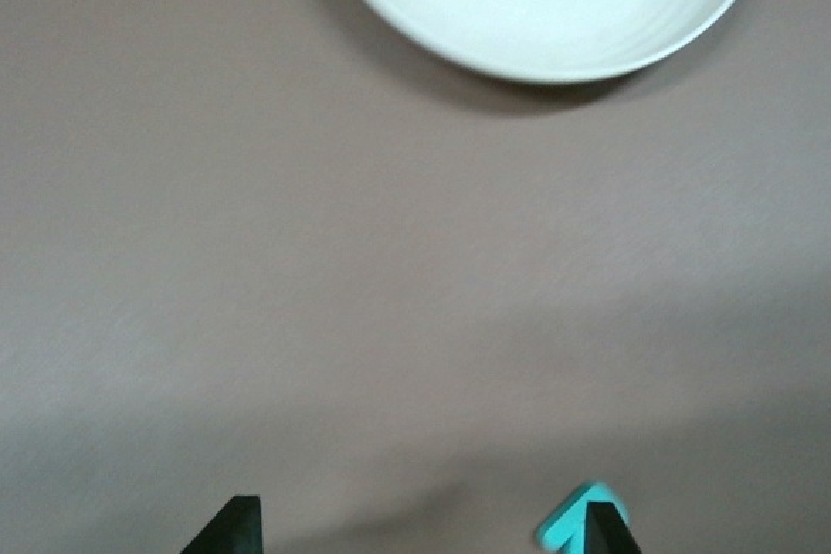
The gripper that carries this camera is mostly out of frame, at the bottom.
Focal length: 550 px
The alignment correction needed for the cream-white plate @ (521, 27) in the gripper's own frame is 1.5 in right and 7.2 in up.
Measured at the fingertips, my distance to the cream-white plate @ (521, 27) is 8.2 in.
